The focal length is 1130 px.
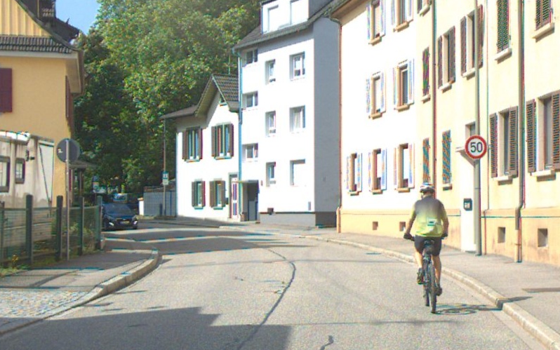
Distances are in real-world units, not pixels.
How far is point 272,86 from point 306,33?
4.84m

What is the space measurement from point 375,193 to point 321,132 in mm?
17115

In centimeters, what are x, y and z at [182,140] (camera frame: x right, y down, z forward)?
(-650, -217, 7700)

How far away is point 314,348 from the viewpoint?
1199cm

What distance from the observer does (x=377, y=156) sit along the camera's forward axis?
45059 mm

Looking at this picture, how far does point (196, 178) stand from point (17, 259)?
49.9m

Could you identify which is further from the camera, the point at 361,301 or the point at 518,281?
the point at 518,281

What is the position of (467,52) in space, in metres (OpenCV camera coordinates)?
(5.21, -3.24, 31.20)

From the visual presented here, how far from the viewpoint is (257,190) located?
219 ft

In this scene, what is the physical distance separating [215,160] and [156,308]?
54083 millimetres

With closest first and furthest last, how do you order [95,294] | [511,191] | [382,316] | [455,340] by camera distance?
[455,340] < [382,316] < [95,294] < [511,191]

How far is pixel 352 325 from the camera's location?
47.0 ft

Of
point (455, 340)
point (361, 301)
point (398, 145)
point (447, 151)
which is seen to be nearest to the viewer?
point (455, 340)

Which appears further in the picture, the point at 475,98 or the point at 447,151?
the point at 447,151

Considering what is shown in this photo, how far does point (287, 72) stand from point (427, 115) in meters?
26.9

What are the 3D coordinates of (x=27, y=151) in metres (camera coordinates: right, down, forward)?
(-6.56, -0.58, 30.40)

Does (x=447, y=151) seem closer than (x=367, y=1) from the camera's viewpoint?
Yes

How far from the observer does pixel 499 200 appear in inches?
1089

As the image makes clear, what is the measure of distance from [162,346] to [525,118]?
14444 millimetres

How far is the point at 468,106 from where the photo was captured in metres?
31.3

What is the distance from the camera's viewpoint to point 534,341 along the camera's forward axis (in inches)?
503

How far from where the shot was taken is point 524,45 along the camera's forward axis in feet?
82.7

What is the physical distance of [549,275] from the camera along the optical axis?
21.4 m
